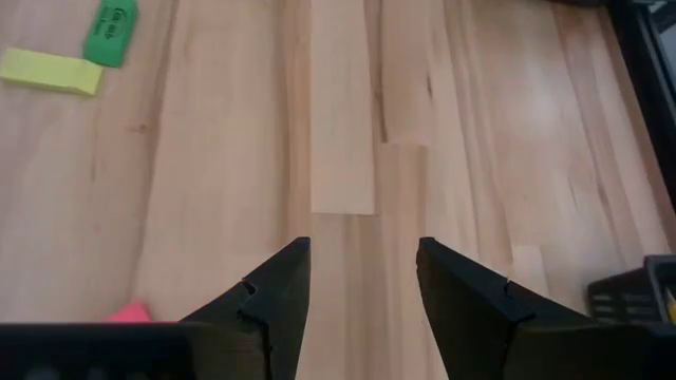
Is the gripper's horizontal pixel coordinate larger or smaller than the small pink eraser located at column 130, row 312's, when x is measured from the right edge of the camera image?
Smaller.
If the photo is cropped starting at the lower edge, would the green eraser located at column 107, row 42 be removed before the small pink eraser located at column 130, row 312?
No.
If the items were numbered upward starting from the bottom of the picture, which of the small pink eraser located at column 130, row 312 or the green eraser located at column 107, row 42 gets the smaller number?
The small pink eraser.
If the gripper needs to reach the yellow eraser located at column 34, row 69, does it go right or left from the camera's viewpoint?
Left.
